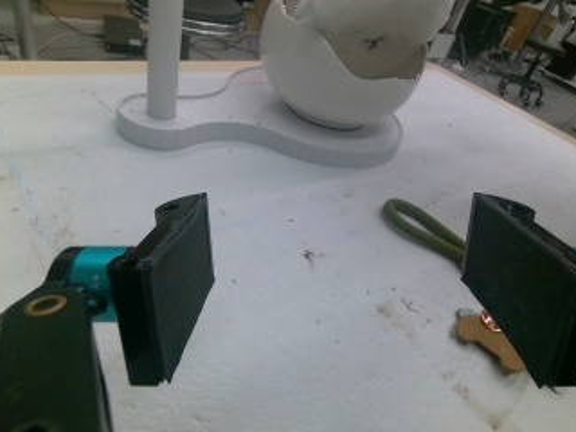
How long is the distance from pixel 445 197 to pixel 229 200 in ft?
0.59

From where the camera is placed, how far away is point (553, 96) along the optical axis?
11.493 feet

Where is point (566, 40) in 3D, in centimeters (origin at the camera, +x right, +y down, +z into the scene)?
(261.5, -165.1, 353.2)

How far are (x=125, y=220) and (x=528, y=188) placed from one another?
1.190 feet

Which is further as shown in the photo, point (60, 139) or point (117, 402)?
point (60, 139)

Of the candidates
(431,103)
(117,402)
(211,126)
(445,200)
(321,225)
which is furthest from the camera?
(431,103)

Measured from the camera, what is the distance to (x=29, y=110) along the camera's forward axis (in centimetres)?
27.2

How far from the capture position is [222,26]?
1.01m

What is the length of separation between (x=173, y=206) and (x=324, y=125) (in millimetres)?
246

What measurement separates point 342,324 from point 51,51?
208.9cm

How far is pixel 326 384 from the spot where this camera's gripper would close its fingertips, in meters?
0.08

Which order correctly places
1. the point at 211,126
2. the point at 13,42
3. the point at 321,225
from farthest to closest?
the point at 13,42 → the point at 211,126 → the point at 321,225

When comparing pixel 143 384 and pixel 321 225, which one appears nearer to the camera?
pixel 143 384

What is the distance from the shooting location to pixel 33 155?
0.777 feet

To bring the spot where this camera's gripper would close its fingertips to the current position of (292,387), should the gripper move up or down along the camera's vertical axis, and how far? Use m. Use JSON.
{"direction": "down", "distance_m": 0.064}

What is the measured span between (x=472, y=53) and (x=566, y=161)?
3.72 m

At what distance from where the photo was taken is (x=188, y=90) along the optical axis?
1.061 ft

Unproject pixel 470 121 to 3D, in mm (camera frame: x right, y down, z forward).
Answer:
(234, -121, 487)

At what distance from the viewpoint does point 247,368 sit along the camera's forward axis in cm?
16.4

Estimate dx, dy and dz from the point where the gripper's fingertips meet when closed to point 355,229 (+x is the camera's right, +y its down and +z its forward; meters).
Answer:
(0.030, 0.001, 0.143)

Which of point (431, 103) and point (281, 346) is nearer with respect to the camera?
point (281, 346)

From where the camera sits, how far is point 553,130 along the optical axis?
1.900 feet

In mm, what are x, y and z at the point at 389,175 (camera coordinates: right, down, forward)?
(85, -34, 324)

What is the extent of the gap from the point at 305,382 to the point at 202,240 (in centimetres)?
9.6

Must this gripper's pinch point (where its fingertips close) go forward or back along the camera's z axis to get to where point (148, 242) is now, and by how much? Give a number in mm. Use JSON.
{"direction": "back", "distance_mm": 32}

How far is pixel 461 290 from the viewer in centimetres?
23.4

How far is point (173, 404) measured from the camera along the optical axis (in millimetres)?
147
